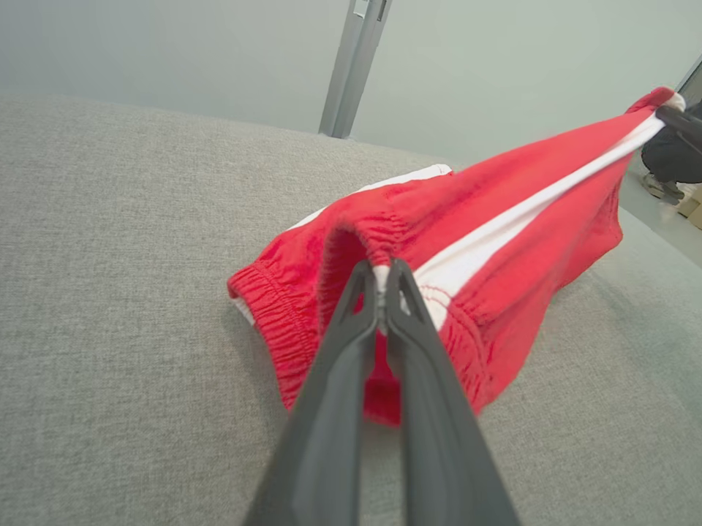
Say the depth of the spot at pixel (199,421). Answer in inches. 6.2 in
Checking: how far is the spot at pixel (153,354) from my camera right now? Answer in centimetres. 16.9 cm
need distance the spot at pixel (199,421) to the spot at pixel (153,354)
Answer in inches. 1.5 in
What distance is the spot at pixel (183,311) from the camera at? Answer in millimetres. 189 mm
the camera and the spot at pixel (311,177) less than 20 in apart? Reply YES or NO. YES
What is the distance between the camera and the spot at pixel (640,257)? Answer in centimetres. 43.3 cm
